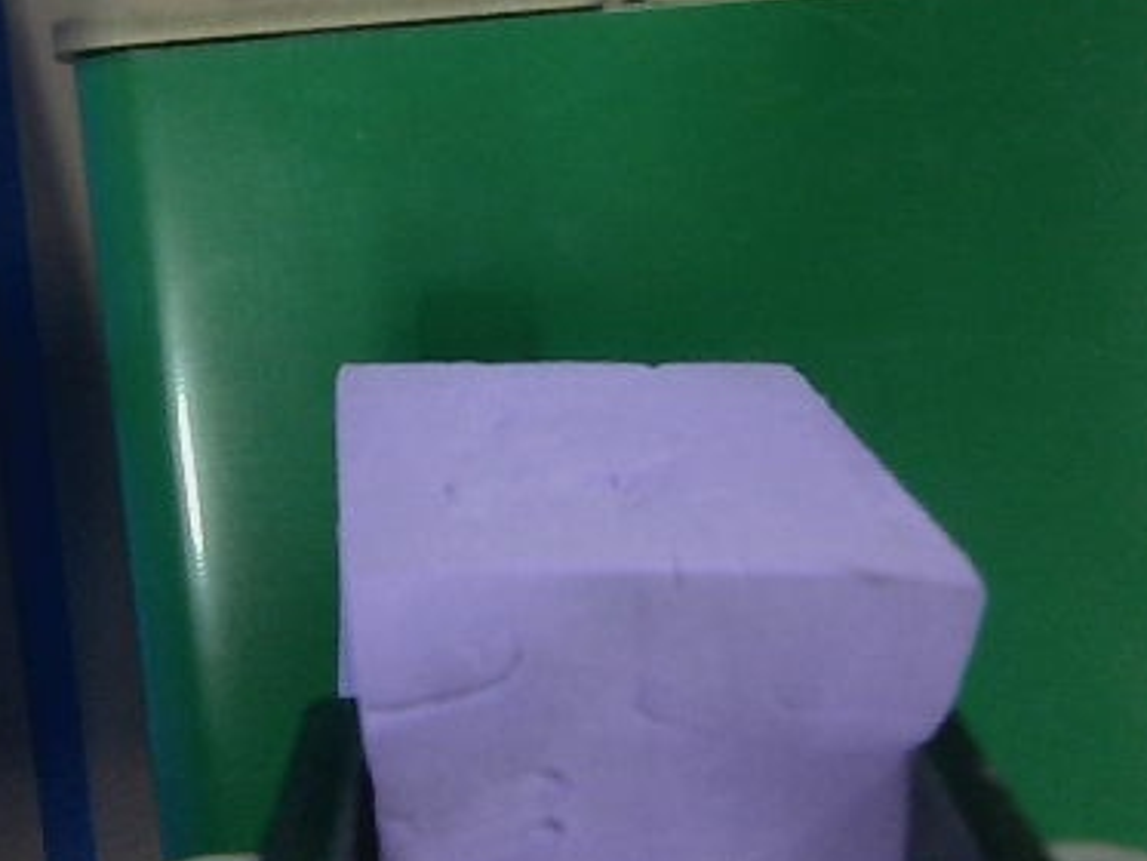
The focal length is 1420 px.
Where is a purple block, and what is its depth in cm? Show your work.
Pixel: (659, 638)
Edge pixels: (349, 682), (957, 682)
Size in the image = 957 - 349 = 608 px
Physical size ~ 5.6 cm
Distance from the camera = focal length * physical size / size in the image = 1420 * 5.6 / 608 = 13.1 cm
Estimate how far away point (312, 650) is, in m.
0.213
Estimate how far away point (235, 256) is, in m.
0.210
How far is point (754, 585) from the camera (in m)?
0.127
